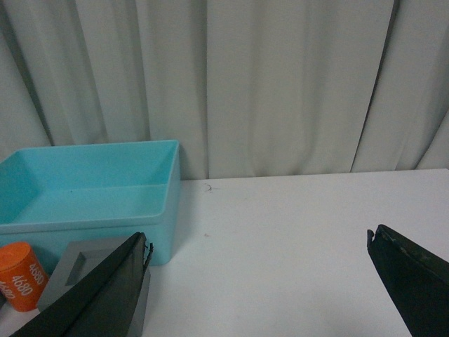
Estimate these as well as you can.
### Does the orange cylinder appear on the left or right relative to the tool tip?
A) right
B) left
B

### How much distance separates the camera from the orange cylinder?
A) 15.5 centimetres
B) 72.9 centimetres
C) 33.6 centimetres
C

### vertical offset of the orange cylinder from the tool axis in the gripper frame?
A) down 21.1 centimetres
B) up 21.1 centimetres
A

